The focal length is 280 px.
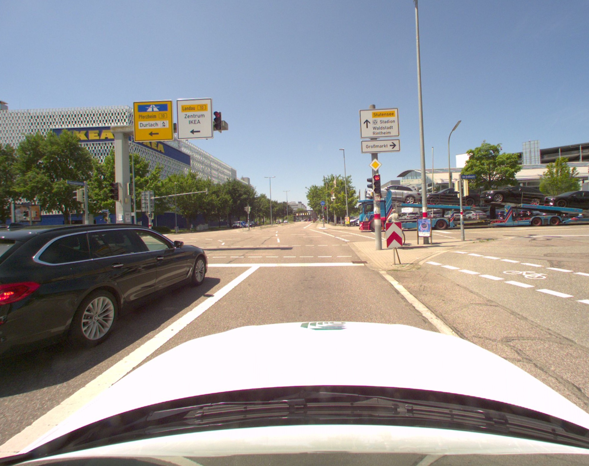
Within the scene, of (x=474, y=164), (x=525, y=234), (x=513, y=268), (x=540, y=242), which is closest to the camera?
(x=513, y=268)

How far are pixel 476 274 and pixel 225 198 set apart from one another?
7217cm

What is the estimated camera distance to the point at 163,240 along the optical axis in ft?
18.1

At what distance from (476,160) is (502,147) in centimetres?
283

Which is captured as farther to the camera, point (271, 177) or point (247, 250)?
point (271, 177)

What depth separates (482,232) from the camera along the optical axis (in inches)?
718

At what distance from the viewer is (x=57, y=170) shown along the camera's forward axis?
52557mm

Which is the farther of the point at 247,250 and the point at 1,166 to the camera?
the point at 1,166

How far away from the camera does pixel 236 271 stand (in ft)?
26.7

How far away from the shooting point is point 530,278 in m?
5.97

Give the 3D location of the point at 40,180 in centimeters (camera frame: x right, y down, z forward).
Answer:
(-4212, -884, 5012)

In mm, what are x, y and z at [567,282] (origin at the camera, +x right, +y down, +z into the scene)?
(5851, 1053, 5485)

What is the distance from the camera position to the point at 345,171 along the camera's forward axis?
35654 mm

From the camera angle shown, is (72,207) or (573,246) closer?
(573,246)

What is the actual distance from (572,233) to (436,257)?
12691mm

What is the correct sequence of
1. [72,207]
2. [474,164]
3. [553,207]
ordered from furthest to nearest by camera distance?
[72,207]
[474,164]
[553,207]

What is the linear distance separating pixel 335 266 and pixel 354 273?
48.9 inches

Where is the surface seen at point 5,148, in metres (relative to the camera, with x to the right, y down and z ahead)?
(-54.65, -16.07, 57.48)

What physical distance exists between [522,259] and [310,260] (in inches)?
268

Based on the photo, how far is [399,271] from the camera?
763cm

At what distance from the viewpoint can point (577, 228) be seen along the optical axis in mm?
17946

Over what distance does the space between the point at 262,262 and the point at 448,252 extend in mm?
7119

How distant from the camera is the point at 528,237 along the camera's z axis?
14.2m
